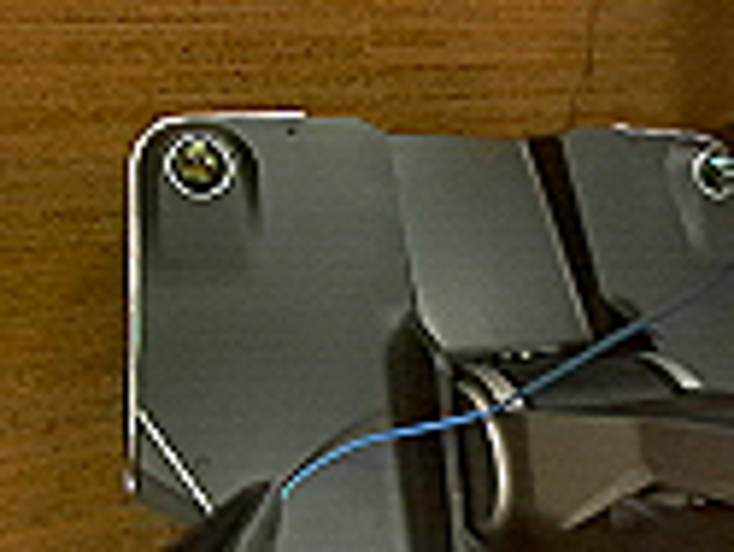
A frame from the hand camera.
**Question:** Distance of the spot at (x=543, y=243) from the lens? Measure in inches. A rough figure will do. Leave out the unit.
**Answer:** 22

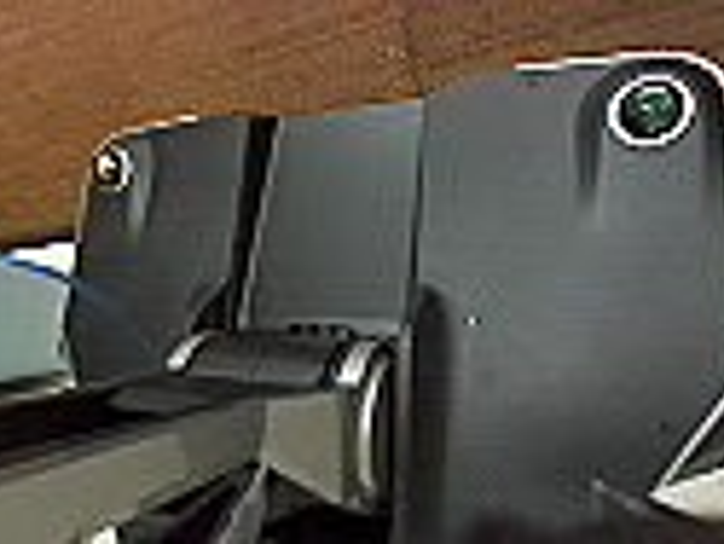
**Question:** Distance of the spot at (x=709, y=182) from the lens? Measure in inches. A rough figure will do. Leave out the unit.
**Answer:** 15

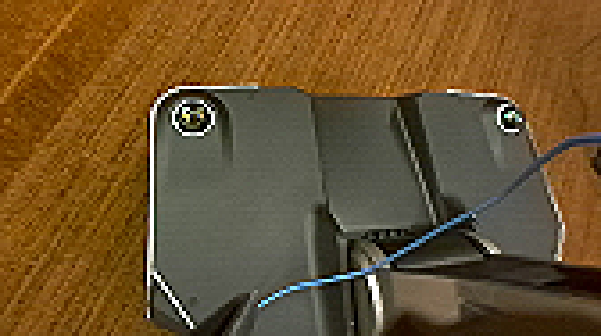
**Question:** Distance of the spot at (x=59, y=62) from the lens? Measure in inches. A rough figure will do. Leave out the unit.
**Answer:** 27

